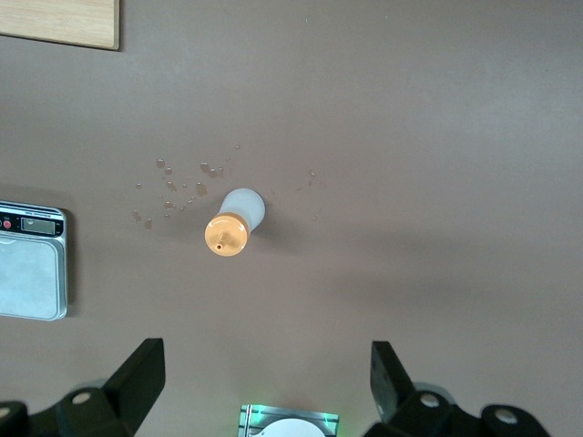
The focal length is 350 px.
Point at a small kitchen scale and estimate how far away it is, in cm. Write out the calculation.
Position in the image: (33, 231)
Endpoints: (33, 205), (33, 318)
Apparent size = 318 - 205 = 113 px
Actual size ≈ 19.6 cm
Distance from the camera = focal length * actual size / apparent size = 350 * 19.6 / 113 = 60.7 cm
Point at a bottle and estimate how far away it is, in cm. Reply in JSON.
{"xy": [241, 213], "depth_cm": 47.4}
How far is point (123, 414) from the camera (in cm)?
11.5
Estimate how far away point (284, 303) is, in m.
0.635
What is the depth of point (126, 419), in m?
0.117
